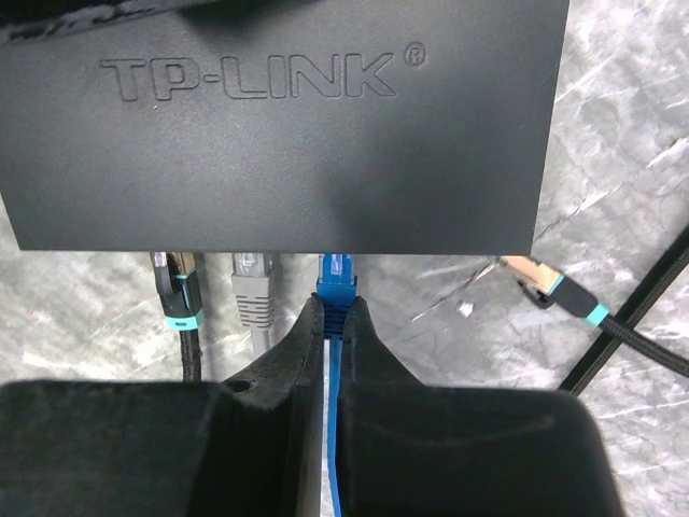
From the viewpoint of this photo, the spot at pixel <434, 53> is 10.3 cm away.
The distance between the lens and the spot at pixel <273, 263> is 15.6 cm.
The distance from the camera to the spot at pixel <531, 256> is 14.7 cm.
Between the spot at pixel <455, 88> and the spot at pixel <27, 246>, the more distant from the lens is the spot at pixel <27, 246>.
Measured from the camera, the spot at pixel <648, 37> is 12.1 cm away.
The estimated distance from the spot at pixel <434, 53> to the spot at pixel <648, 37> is 6.9 cm.
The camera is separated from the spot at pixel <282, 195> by 11.9 cm.
